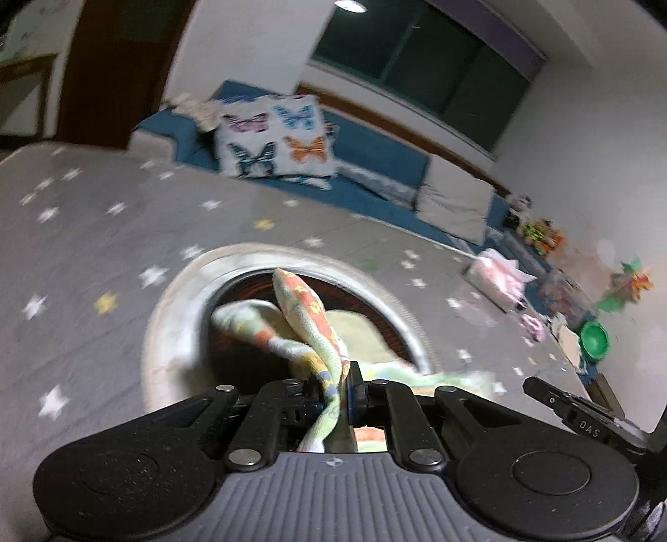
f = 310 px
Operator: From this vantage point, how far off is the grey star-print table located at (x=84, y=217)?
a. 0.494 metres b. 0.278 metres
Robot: b
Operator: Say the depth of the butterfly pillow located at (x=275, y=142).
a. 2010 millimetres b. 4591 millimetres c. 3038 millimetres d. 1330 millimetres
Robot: d
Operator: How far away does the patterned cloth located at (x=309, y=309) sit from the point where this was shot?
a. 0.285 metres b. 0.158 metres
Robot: b
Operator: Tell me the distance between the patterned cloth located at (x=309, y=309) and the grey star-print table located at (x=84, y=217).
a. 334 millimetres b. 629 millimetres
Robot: a
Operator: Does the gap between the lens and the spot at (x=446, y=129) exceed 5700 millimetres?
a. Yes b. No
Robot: b
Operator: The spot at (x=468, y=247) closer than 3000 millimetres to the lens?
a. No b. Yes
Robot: b
